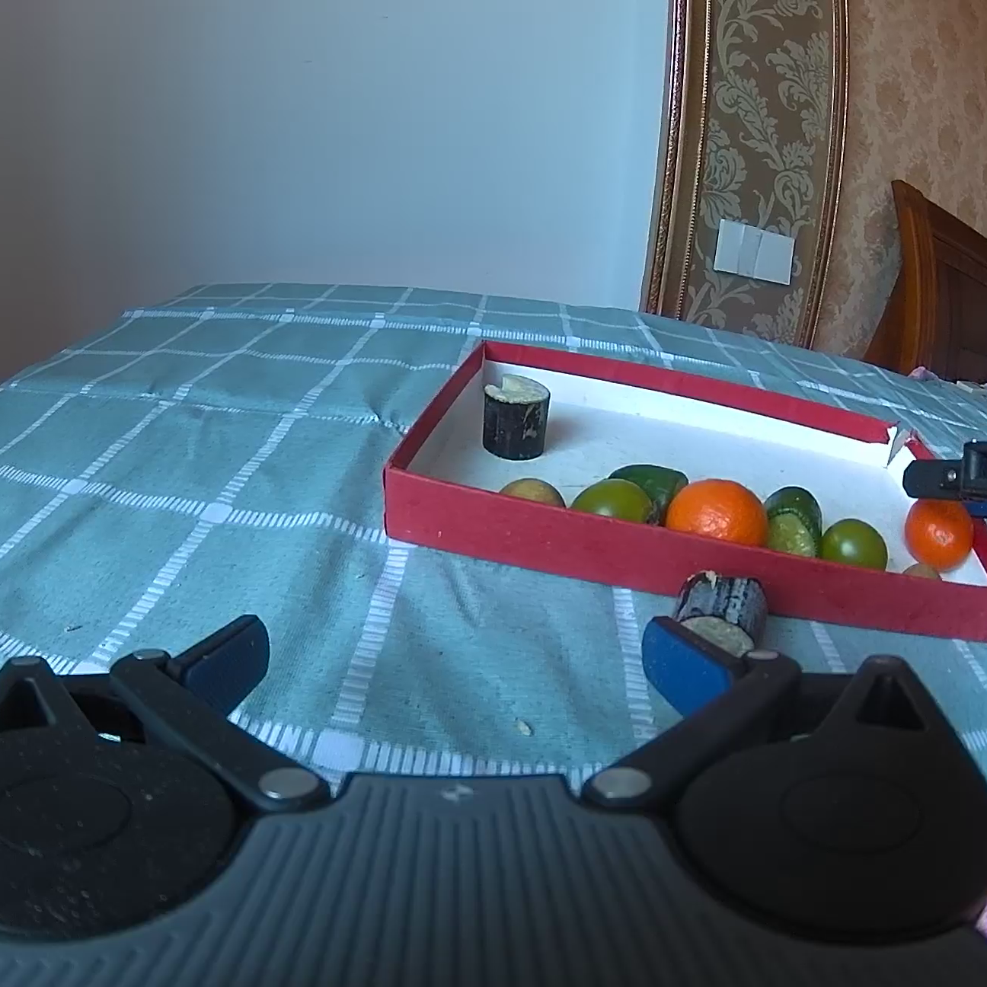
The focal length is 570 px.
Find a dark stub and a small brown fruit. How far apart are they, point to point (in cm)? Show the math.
Dark stub: pixel (723, 606), depth ≈ 16.2 cm
Small brown fruit: pixel (532, 492), depth ≈ 22.1 cm
Gap across the image ≈ 6.5 cm
Depth gap = 22.1 − 16.2 = 5.9 cm
Distance = √(gap across the image² + depth gap²) = √(6.5² + 5.9²) = 8.8 cm
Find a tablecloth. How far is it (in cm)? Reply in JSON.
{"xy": [184, 488], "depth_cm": 25.6}
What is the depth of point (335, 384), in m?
0.377
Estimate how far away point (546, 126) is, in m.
0.736
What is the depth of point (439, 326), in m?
0.514
